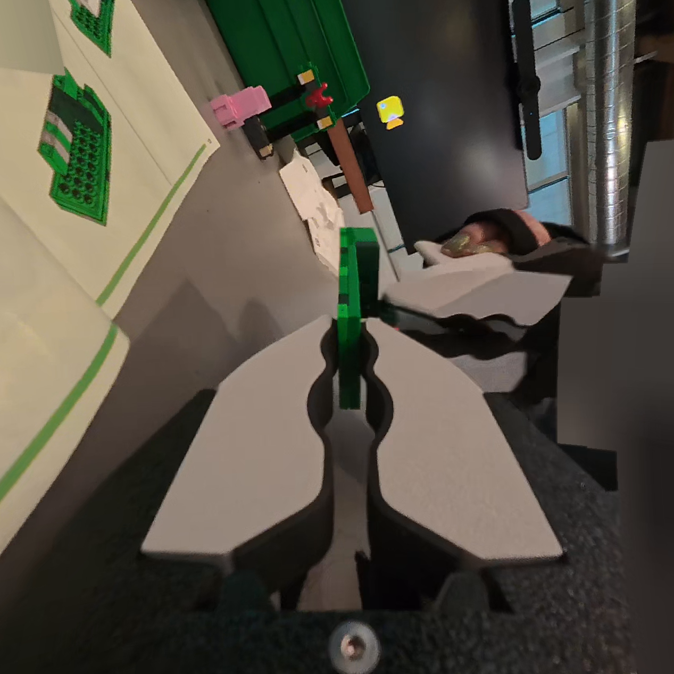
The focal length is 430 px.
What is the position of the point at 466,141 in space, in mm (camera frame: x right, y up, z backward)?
(864, 1291, -2864)

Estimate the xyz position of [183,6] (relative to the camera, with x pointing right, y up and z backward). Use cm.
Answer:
(-12.3, 26.6, -36.0)

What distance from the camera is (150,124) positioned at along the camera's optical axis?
0.669ft

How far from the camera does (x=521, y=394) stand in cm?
22.9

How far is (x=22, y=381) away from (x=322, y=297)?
40.0 centimetres

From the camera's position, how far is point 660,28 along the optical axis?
3.218 meters

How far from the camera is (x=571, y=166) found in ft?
14.448

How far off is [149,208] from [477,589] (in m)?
0.169

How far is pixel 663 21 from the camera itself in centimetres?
320.3

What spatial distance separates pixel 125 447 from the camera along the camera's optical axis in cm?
11.4

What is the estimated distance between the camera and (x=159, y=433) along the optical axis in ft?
0.278

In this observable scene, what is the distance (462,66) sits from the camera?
8.553 ft

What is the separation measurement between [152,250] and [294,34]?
0.421 meters

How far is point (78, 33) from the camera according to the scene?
17.1 cm

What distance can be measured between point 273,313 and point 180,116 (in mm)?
121

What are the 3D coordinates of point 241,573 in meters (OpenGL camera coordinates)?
(-0.014, -0.035, -0.062)
